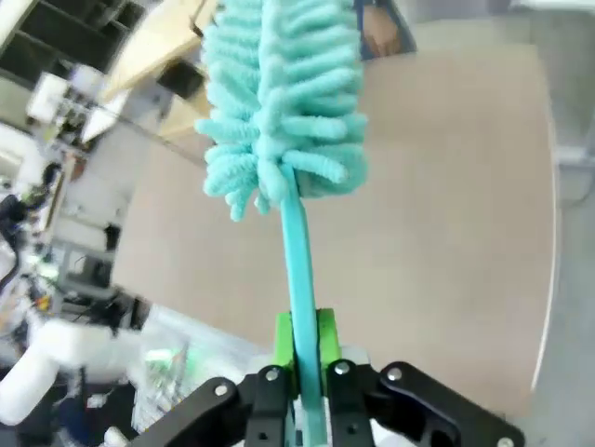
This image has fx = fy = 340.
What depth would a depth sensor at the camera report for the teal duster near (278, 101), in centimetres? about 11.5 centimetres
What depth would a depth sensor at the camera report for the point at (98, 330), in centimetres? about 79.3 centimetres
What depth would a depth sensor at the camera report for the point at (538, 269), in centimetres? about 35.2 centimetres
What depth would a depth sensor at the camera report for the point at (307, 133), in centimetres? about 11.8 centimetres
What depth would a depth sensor at the camera report for the point at (455, 196), in centimetres? about 46.0 centimetres
What depth would a depth sensor at the camera report for the point at (422, 286), in centimetres? about 46.3 centimetres
How much distance separates the camera from the point at (300, 68), in centimetres? about 12.0 centimetres
